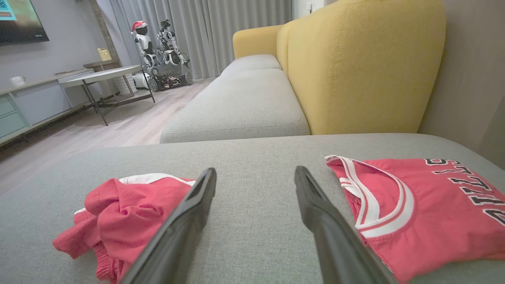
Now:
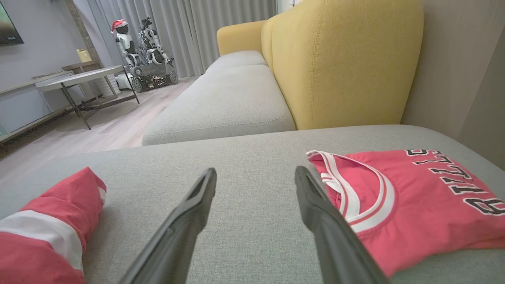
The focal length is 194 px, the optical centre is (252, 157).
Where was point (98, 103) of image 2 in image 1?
[116, 100]
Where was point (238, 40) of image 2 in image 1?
[253, 44]
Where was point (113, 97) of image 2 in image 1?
[130, 95]
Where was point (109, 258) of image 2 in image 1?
hidden
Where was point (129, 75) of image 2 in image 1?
[146, 74]
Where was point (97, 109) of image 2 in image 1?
[115, 107]
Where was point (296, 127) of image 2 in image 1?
[311, 132]
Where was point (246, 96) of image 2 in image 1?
[262, 100]
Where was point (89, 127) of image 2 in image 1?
[106, 124]
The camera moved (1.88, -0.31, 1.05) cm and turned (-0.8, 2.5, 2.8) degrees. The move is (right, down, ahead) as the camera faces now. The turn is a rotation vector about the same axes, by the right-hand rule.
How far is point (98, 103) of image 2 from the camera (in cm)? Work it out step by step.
In image 1: (116, 100)
Lens distortion: small
Without the rotation = (116, 100) rotated by (0.8, -2.5, -2.8) degrees = (100, 102)
Disparity in x = 100 - 98 = 2 px, too small to triangulate
Depth: about 256.2 cm
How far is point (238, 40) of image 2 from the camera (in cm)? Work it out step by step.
In image 1: (253, 44)
Lens distortion: small
Without the rotation = (253, 44) rotated by (0.8, -2.5, -2.8) degrees = (239, 40)
Disparity in x = 239 - 238 = 1 px, too small to triangulate
Depth: about 262.3 cm
